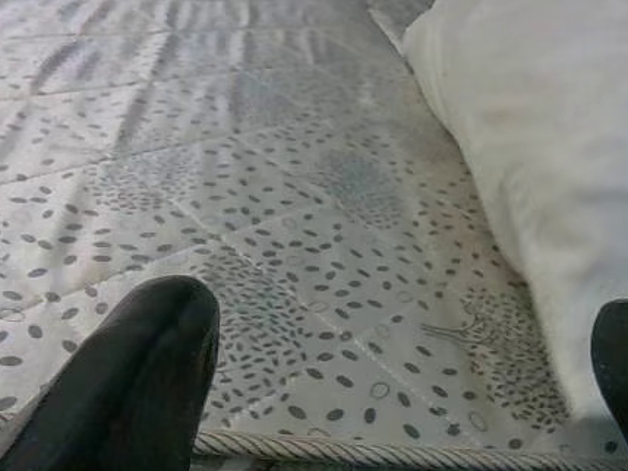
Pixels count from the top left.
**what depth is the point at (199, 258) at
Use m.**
approximately 0.34 m

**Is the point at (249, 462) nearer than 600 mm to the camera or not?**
yes

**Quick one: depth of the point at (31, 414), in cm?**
approximately 7 cm

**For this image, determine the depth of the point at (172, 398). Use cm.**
approximately 8 cm

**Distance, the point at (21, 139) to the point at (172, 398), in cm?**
approximately 37 cm

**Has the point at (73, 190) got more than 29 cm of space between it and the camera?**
yes

